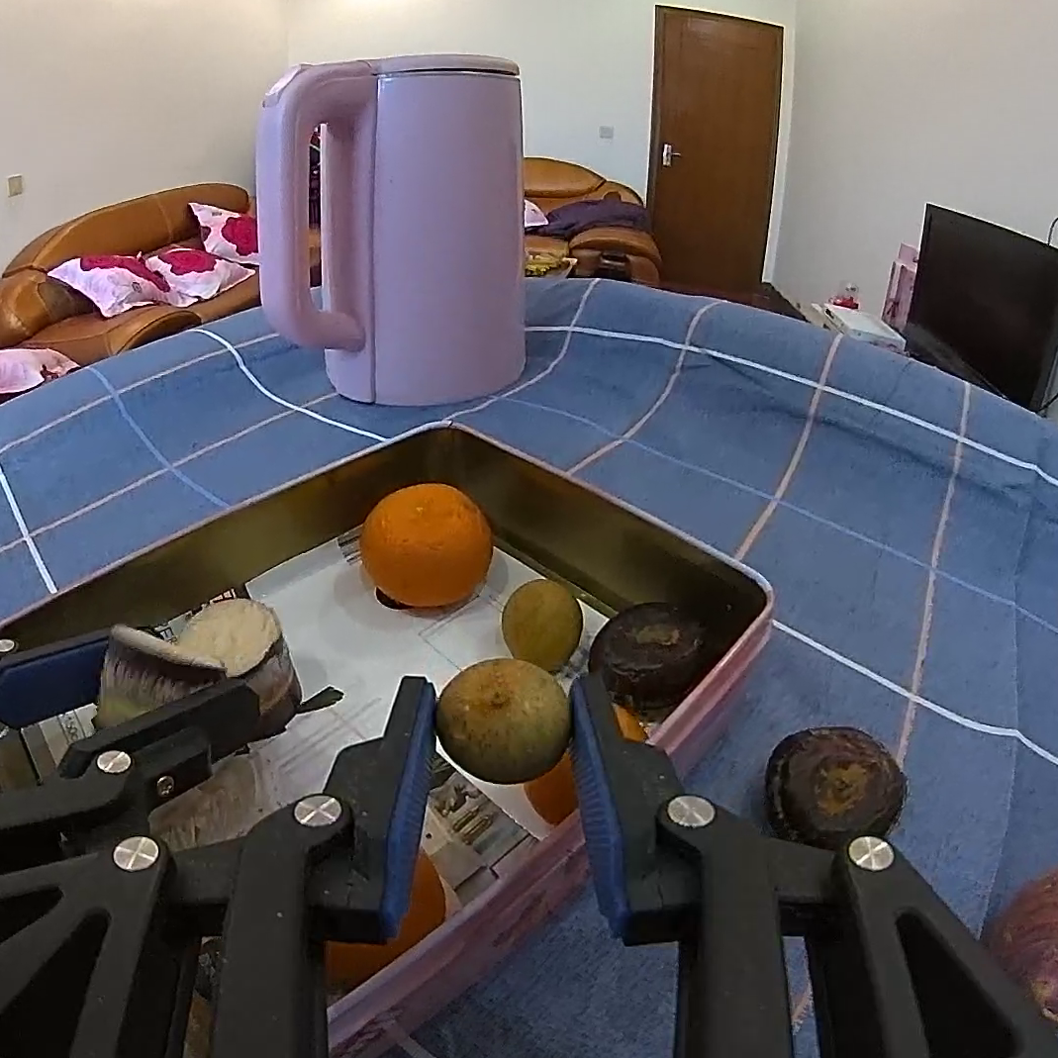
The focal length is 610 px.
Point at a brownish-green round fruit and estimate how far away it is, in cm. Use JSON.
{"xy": [502, 720], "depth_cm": 10.6}
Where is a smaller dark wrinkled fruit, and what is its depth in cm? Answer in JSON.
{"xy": [832, 787], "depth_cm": 13.3}
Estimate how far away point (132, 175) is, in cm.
237.8
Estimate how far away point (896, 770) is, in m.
0.131
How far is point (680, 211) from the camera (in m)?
3.582
